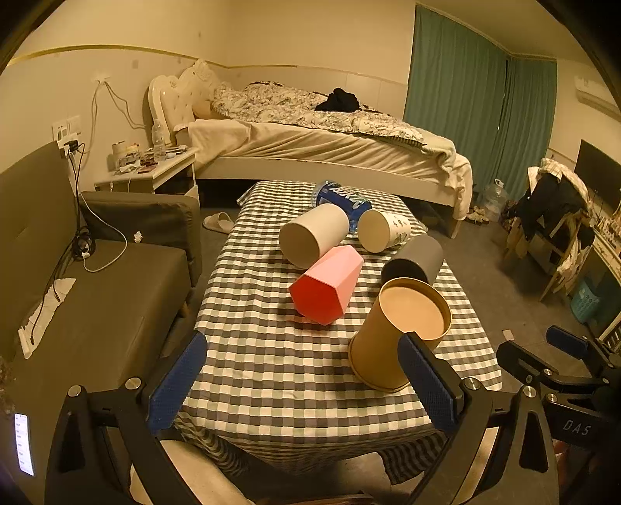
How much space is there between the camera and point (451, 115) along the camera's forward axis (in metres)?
2.127

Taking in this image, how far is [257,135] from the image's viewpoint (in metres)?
1.191

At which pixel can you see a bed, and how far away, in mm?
(310, 131), 1179 mm

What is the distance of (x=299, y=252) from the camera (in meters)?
0.332

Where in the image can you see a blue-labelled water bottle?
(342, 200)

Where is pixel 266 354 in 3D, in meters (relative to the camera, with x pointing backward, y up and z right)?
(-0.232, -0.091, -0.036)

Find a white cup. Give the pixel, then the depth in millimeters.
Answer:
[312,239], 307 millimeters

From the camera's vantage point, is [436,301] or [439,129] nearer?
[436,301]

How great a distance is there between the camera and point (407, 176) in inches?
49.93

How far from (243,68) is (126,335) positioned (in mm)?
2833

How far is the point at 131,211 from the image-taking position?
0.644 meters

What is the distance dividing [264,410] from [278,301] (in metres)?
0.137

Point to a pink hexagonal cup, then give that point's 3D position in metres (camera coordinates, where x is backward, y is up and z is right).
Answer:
[328,285], at (-0.237, -0.019, 0.027)

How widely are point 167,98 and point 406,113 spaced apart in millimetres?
2530

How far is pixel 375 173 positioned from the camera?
4.157ft

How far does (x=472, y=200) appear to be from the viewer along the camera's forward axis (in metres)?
2.339

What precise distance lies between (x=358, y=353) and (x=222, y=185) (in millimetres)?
1662

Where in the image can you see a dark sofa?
(89, 295)

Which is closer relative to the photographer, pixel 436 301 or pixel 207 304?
pixel 436 301

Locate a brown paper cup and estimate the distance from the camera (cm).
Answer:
(392,338), 17.6 cm

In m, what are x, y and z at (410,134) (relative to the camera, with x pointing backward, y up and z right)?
(-1.129, 0.762, 0.632)

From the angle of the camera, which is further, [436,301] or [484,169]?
[484,169]

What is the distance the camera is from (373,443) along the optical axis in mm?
180
